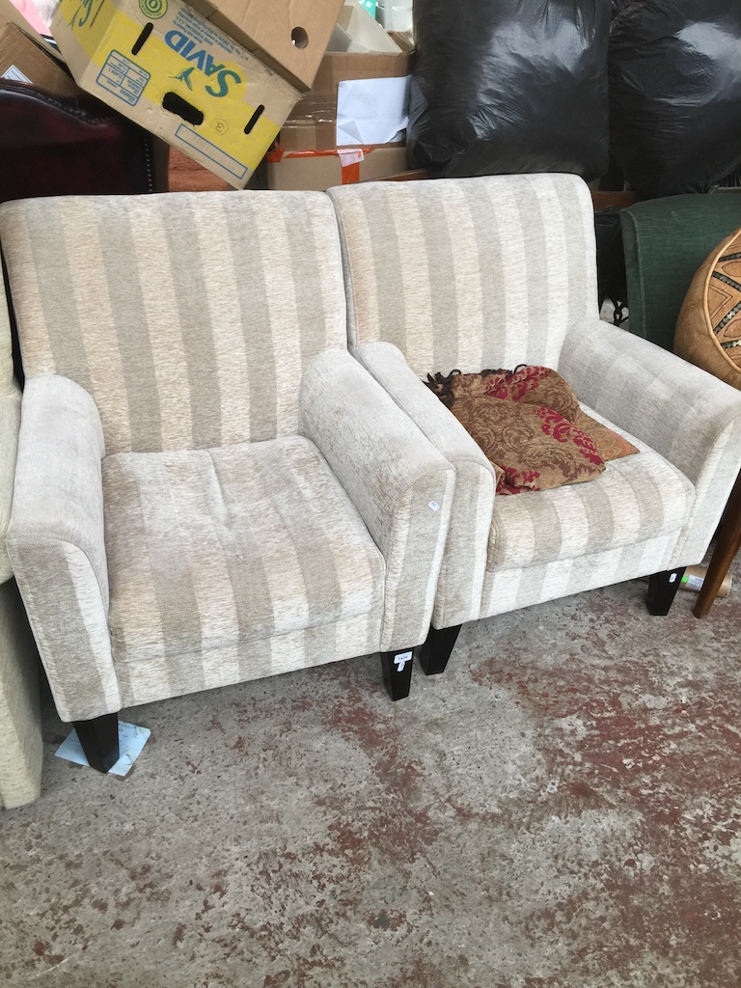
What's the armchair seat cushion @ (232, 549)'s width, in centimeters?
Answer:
49.9 cm.
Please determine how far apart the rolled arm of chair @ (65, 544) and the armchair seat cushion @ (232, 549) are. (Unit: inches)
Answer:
13.7 in.
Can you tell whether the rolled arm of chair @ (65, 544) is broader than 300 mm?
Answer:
Nope.
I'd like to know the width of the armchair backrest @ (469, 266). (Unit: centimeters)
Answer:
57.9 cm.
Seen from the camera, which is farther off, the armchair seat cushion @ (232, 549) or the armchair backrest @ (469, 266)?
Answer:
The armchair backrest.
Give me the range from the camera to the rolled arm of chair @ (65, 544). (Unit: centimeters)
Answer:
184.5 cm.
